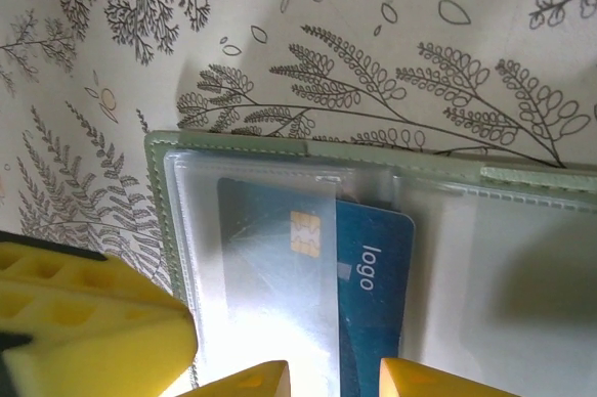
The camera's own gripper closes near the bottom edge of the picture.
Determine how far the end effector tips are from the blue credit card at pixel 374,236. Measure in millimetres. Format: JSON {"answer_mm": 34}
